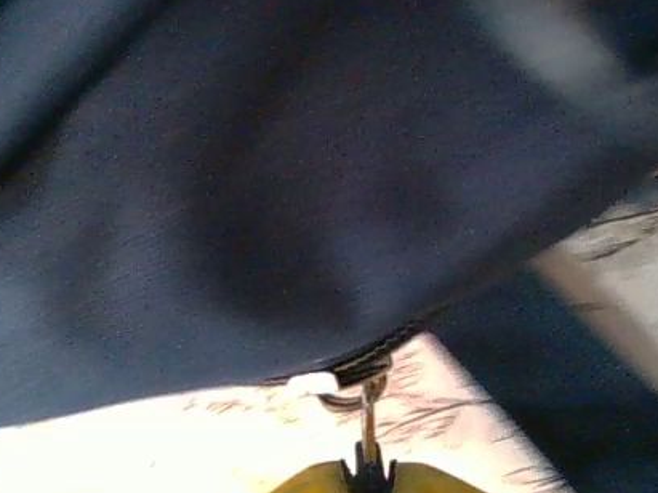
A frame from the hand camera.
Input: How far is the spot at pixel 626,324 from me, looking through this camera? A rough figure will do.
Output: Depth: 10 cm.
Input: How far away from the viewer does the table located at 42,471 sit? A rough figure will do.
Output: It's 17 cm away.
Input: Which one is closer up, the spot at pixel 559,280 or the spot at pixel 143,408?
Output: The spot at pixel 559,280 is closest.
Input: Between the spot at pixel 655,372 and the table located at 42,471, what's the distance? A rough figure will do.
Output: It's about 16 cm.
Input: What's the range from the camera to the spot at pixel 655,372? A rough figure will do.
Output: I'd say 10 cm.
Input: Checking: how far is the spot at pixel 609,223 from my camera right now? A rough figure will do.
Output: The camera is 11 cm from the spot at pixel 609,223.
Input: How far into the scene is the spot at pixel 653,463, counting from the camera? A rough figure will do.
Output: Its depth is about 10 cm.
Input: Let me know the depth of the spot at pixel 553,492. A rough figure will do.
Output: Approximately 11 cm.
